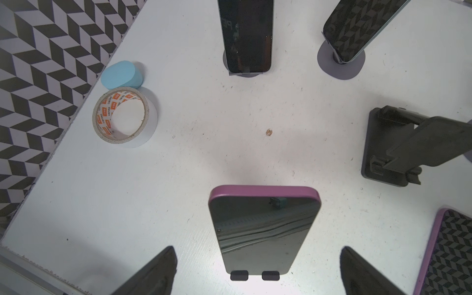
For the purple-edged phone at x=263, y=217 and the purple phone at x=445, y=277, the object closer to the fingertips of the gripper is the purple-edged phone.
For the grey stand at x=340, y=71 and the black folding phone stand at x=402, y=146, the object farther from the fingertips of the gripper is the grey stand.
